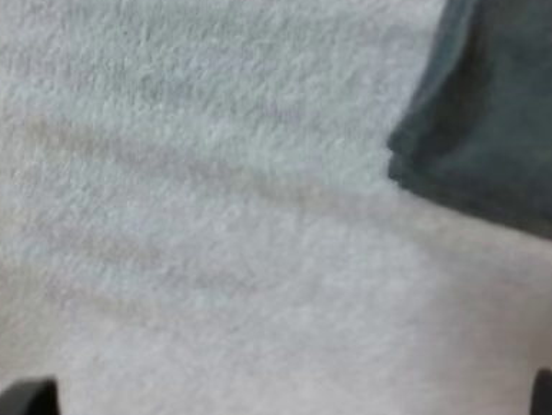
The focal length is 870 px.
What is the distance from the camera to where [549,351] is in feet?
0.991

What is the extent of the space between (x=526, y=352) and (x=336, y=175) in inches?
3.78

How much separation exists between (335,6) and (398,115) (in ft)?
0.182

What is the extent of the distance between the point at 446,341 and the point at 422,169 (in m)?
0.064

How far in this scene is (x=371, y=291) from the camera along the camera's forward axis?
1.085 feet

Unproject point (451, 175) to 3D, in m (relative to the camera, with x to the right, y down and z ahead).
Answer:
(0.064, -0.012, 0.324)

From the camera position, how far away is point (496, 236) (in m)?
0.315

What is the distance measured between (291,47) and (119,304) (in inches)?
5.21

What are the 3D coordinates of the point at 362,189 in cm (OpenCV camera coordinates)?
(3.3, -0.7, 33.8)

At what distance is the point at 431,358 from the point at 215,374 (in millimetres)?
88

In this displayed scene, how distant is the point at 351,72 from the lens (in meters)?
0.349

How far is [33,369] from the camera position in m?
0.389

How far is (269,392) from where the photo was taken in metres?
0.341

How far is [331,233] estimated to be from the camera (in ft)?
1.119

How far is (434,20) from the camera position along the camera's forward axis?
0.337 m

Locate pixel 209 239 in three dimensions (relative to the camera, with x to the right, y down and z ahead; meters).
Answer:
(-0.028, 0.013, 0.363)

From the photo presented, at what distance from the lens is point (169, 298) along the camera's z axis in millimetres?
367

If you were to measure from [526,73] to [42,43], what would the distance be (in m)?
0.230
